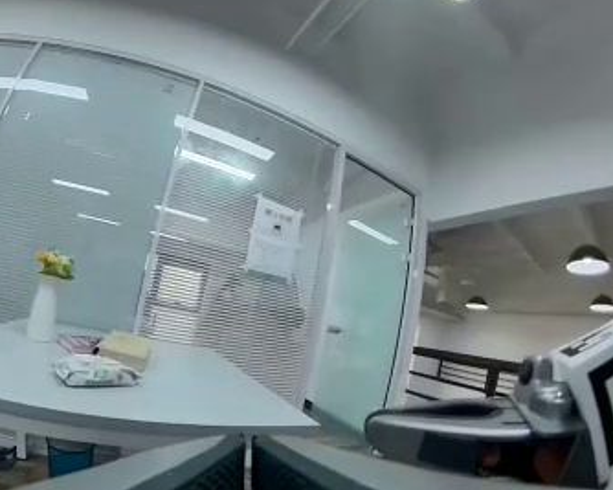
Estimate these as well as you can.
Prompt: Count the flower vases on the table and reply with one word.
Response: One

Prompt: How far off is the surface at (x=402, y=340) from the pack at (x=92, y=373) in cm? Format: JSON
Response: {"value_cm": 238}

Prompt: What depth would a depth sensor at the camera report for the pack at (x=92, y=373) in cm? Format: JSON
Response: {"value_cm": 44}

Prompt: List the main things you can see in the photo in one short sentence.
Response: There is a table with a vase of flowers and some packages on it, a glass wall with blinds and a paper notice, a glass door, pendant lamps and a bin.

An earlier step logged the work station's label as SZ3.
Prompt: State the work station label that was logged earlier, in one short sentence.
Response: The work station's label was logged as SZ3.

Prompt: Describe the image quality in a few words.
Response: Slightly blurry, with wide-angle distortion.

